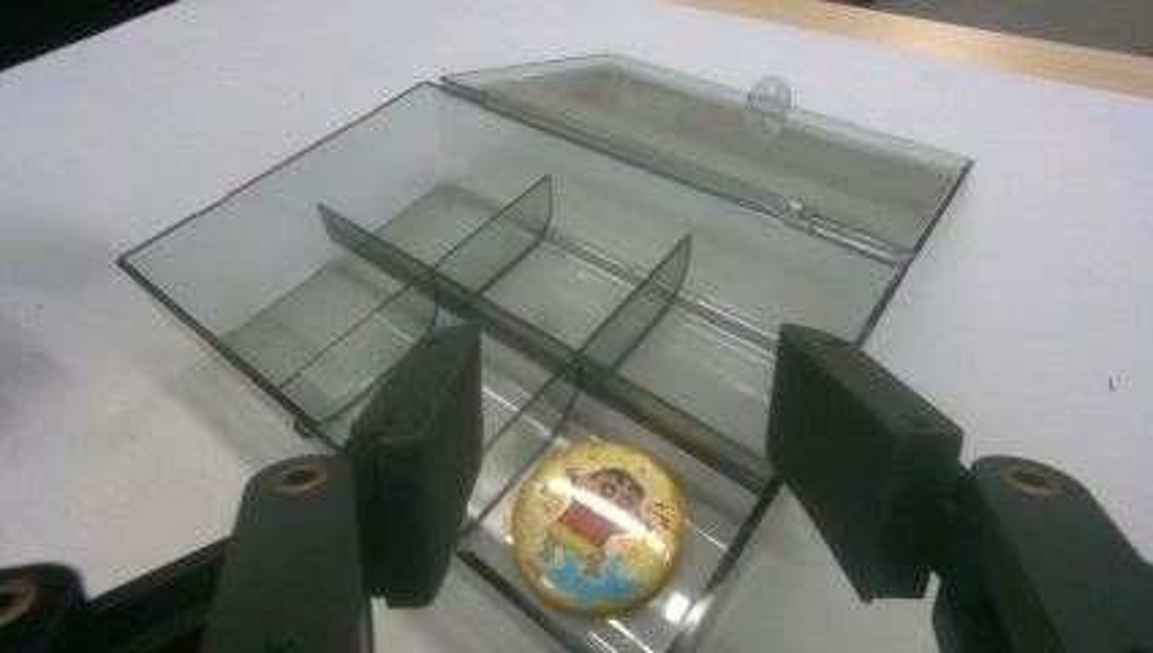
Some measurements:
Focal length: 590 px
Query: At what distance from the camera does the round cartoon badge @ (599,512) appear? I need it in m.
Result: Somewhere near 0.148 m.
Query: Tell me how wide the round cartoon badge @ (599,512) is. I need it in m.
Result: About 0.043 m.
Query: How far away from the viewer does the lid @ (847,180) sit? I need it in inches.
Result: Looks like 9.7 in.
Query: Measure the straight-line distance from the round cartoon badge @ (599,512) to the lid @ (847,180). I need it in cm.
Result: It's about 18.1 cm.
